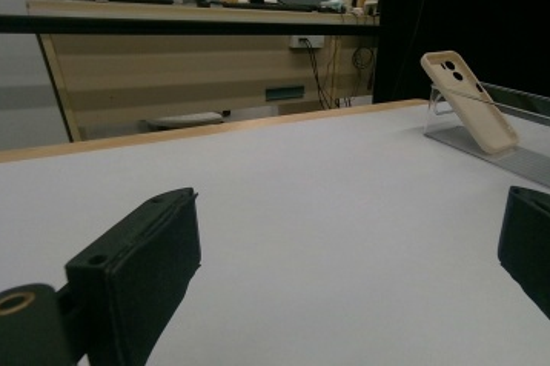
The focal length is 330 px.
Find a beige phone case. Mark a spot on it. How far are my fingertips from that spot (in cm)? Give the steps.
Where the fingertips would meet: pixel (340, 203), depth ≈ 11.4 cm
Beige phone case: pixel (449, 71), depth ≈ 49.0 cm
Ahead = object depth - fingertip depth = 49.0 - 11.4 = 37.6 cm
Right of the fingertips ≈ 19.2 cm
Down from the fingertips ≈ -17.0 cm
Straight-line distance = √(ahead² + right² + down²) = √(37.6² + 19.2² + (-17.0)²) = 45.5 cm
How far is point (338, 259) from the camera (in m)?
0.24
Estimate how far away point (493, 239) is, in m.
0.27
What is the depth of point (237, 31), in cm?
109.9
